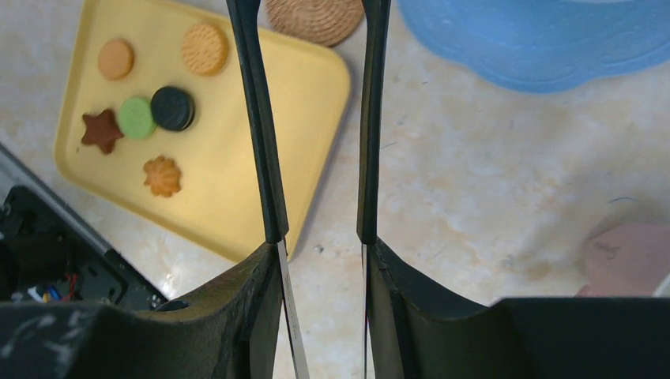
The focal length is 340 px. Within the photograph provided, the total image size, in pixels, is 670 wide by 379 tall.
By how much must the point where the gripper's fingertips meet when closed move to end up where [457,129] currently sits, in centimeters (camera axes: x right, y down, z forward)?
(11.1, -7.4, 14.8)

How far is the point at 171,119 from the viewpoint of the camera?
34.2 cm

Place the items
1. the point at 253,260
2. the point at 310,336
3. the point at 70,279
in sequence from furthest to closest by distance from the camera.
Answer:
the point at 70,279 → the point at 310,336 → the point at 253,260

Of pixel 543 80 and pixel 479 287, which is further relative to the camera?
pixel 479 287

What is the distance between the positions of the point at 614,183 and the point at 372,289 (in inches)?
10.55

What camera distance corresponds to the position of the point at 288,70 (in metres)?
0.321

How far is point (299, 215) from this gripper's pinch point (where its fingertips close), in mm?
184

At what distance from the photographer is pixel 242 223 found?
13.74 inches

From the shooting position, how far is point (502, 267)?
298mm

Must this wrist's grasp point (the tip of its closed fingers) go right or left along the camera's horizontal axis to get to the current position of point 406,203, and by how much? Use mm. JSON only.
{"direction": "right", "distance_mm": 69}

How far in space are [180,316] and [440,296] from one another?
0.056 m

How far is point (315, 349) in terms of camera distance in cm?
34.9

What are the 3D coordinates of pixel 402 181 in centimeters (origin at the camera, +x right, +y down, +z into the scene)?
(6.1, -0.9, 31.3)

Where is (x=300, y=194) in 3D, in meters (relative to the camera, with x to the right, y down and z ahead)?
(-0.033, 0.003, 0.329)

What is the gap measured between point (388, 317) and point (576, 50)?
285 mm

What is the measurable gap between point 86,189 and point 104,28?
7.05 inches

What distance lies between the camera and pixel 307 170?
0.325 metres

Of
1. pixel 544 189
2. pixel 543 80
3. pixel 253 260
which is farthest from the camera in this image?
pixel 544 189

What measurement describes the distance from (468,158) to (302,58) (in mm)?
176

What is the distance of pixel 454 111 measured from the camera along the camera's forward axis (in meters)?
0.296

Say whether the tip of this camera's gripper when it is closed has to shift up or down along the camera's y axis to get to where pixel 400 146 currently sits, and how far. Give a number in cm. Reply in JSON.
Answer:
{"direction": "up", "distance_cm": 6.2}

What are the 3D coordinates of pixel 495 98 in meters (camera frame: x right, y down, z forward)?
(0.136, -0.079, 0.287)

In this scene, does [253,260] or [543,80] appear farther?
[543,80]

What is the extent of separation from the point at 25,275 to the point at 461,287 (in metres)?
0.439

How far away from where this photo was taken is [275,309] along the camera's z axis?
0.113m

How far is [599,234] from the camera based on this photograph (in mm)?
274

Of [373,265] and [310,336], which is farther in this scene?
[310,336]
